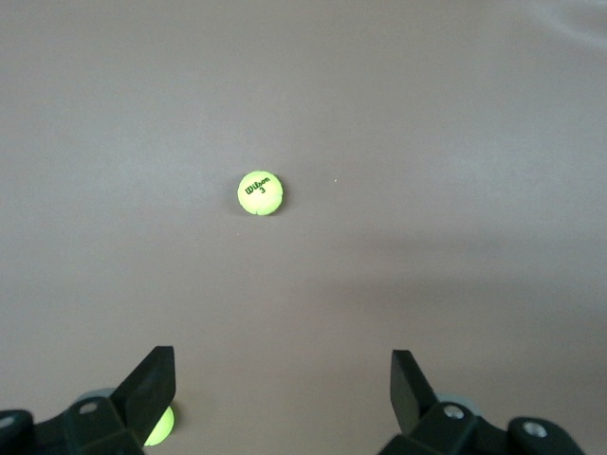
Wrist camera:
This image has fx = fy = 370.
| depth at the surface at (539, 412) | 65.0 cm |
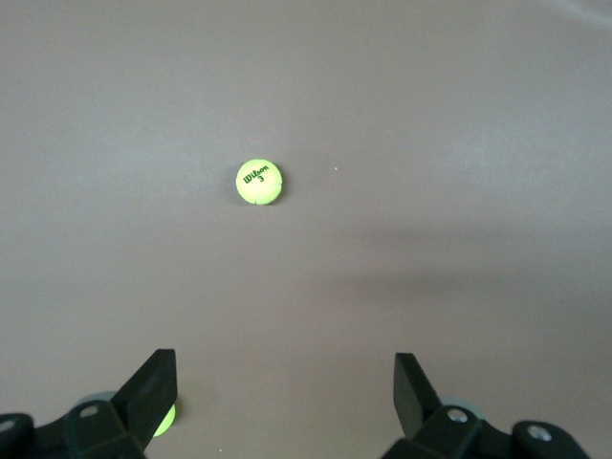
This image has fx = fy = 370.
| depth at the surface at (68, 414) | 10.6 cm |
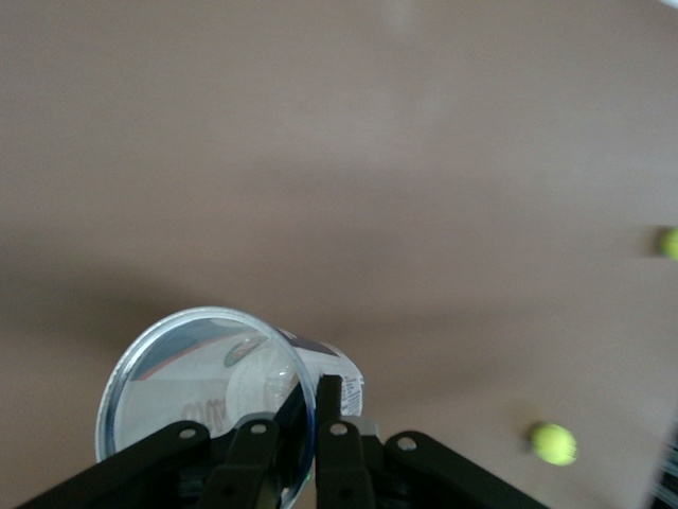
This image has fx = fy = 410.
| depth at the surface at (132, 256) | 37.2 cm |
